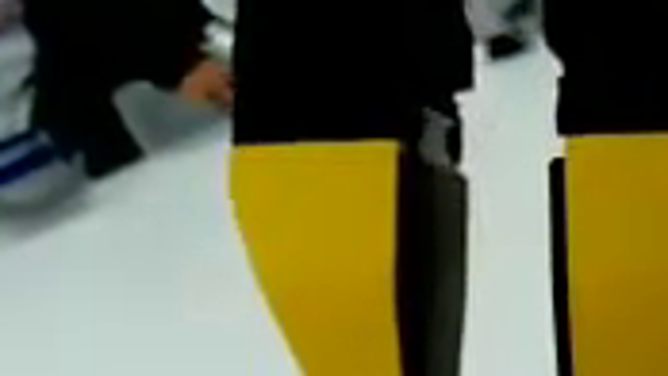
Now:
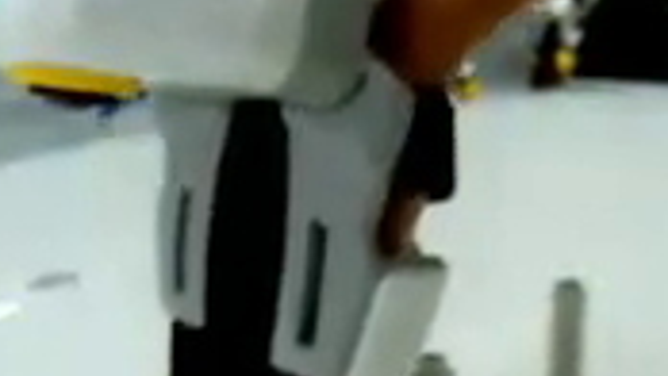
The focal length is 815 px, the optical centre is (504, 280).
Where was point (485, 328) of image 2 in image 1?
out of view
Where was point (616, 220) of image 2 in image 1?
hidden
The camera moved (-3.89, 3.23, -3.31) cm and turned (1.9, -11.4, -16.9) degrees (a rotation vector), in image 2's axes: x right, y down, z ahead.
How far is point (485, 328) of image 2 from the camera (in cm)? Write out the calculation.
Match in image 1: out of view, so can't triangulate
Depth ≈ 42.6 cm
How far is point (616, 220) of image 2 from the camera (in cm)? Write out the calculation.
Match in image 1: hidden, so can't triangulate
Depth ≈ 64.1 cm
